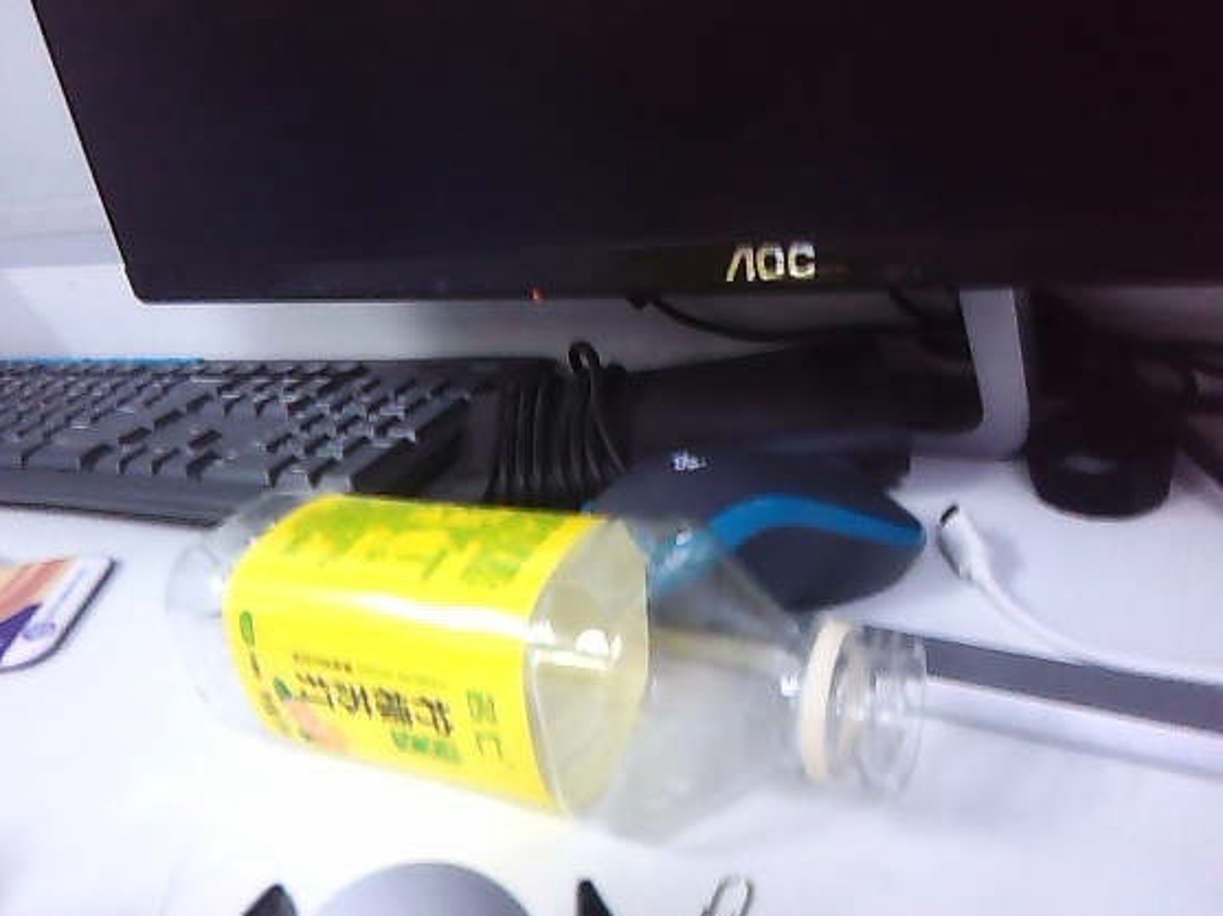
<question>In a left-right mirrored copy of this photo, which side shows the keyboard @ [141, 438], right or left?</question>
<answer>right</answer>
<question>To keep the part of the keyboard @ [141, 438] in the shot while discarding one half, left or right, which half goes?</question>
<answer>right</answer>
